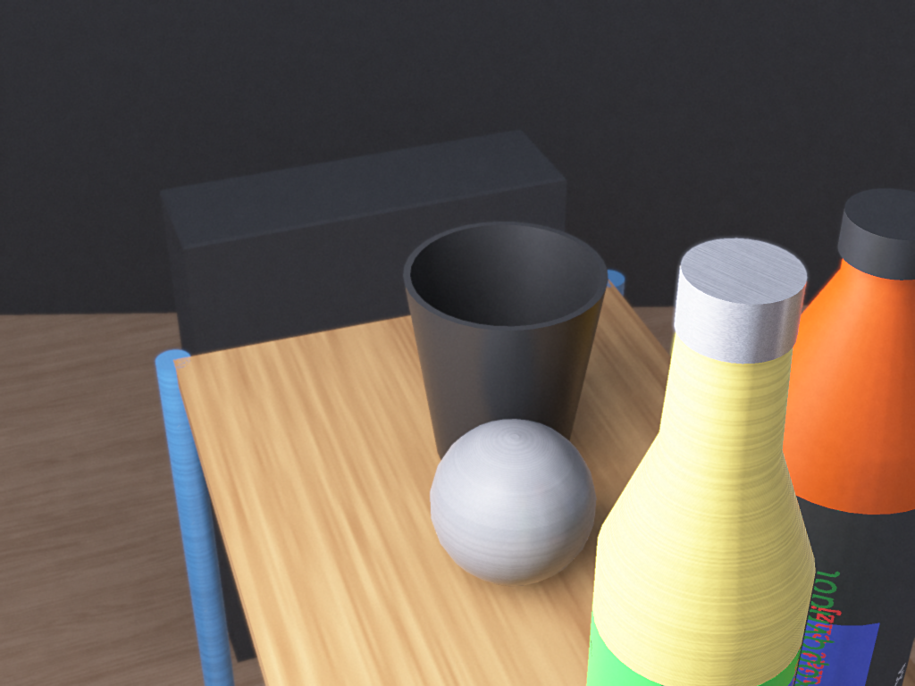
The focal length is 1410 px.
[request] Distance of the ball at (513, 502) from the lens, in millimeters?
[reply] 535 millimetres
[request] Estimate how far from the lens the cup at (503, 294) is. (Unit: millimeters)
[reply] 647 millimetres
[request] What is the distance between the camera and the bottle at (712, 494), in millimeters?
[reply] 359 millimetres
